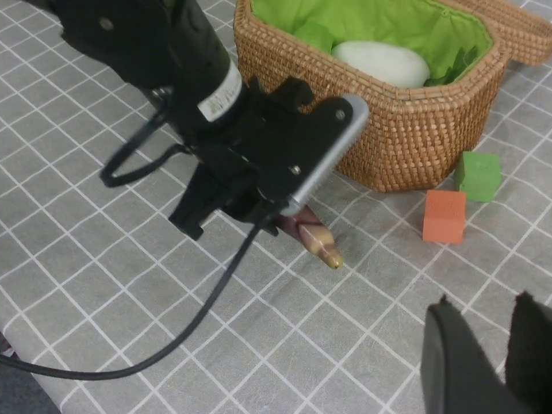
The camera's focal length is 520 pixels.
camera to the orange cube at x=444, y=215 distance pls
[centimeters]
The camera is 48.0 cm from the orange cube at x=444, y=215.

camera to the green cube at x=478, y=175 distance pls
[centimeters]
The camera is 50.7 cm from the green cube at x=478, y=175.

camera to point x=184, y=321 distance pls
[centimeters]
The camera is 46.1 cm from point x=184, y=321.

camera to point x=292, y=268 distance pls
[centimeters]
The camera is 48.9 cm from point x=292, y=268.

